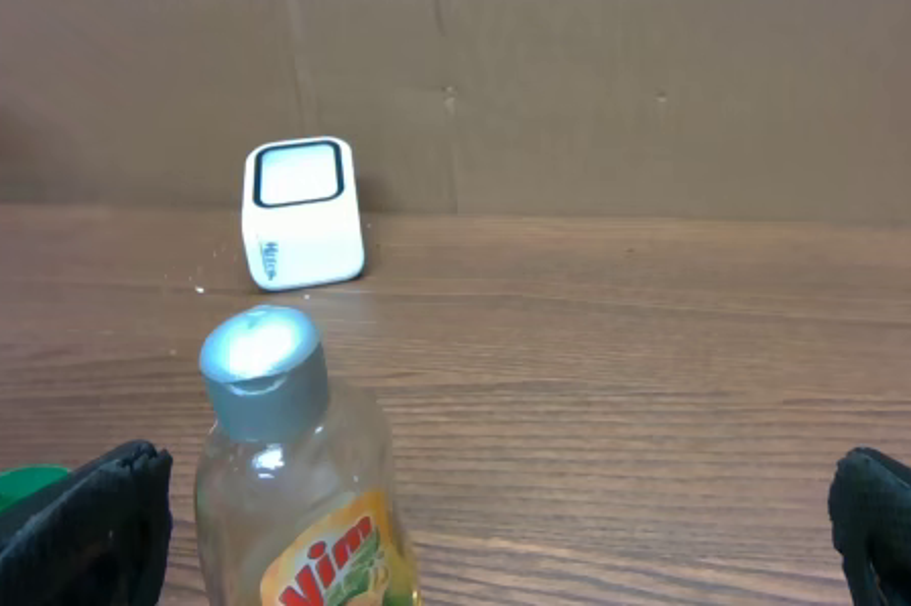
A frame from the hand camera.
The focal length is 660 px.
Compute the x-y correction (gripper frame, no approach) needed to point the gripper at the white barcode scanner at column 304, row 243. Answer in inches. Move 6.6 in left and 5.7 in down.
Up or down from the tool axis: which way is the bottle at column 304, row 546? Shift down.
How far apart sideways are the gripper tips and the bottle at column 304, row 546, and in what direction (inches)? 2.3 in left.
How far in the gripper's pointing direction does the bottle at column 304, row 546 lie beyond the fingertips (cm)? 5.5 cm or so.
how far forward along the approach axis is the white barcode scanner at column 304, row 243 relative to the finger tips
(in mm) 391 mm in the pointing direction.
